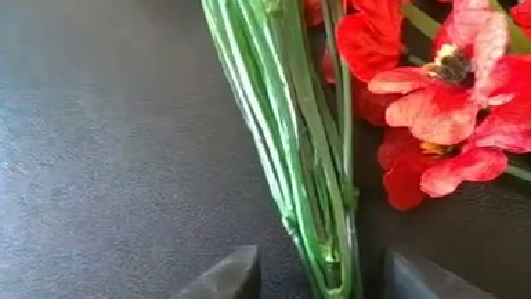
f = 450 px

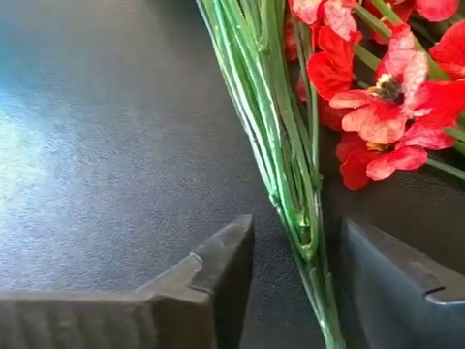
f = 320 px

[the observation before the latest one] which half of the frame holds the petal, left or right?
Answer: right
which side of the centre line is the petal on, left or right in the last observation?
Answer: right
